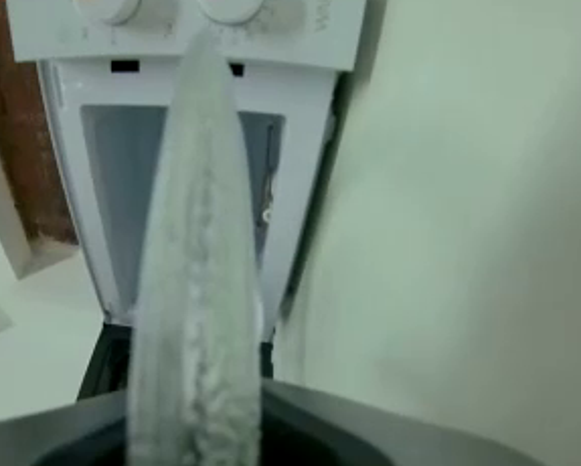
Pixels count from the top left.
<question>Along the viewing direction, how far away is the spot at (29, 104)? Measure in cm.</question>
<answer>48.6 centimetres</answer>
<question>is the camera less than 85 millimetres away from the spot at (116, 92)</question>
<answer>No</answer>
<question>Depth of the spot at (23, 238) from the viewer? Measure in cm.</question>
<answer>61.4 centimetres</answer>
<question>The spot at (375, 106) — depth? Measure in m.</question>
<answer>0.194 metres</answer>
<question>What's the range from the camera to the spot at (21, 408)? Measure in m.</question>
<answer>0.488 metres</answer>
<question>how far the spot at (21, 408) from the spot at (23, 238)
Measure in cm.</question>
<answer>44.9 centimetres</answer>
